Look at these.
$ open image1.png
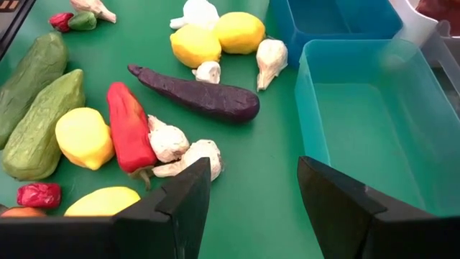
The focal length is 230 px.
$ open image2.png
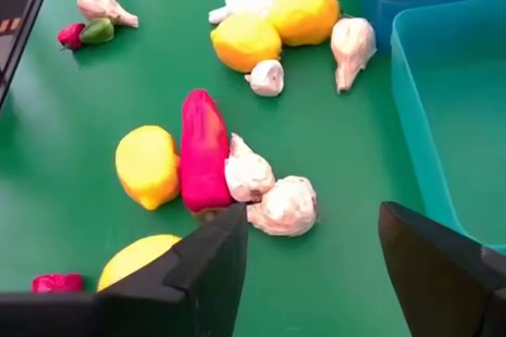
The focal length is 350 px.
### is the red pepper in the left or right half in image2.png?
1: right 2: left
2: left

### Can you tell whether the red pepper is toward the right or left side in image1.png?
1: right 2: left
2: left

